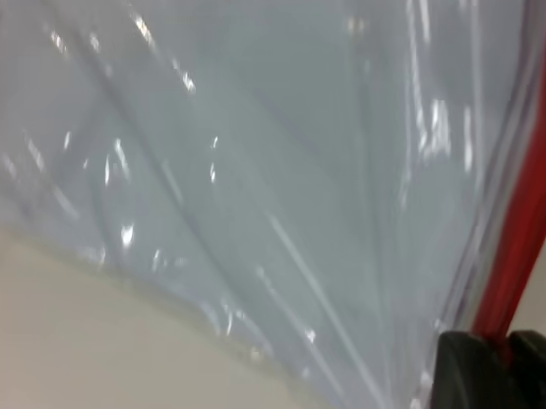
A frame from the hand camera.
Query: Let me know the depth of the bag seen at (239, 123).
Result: 0.194 meters
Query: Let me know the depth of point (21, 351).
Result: 0.247 meters
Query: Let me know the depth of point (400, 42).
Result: 0.174 meters
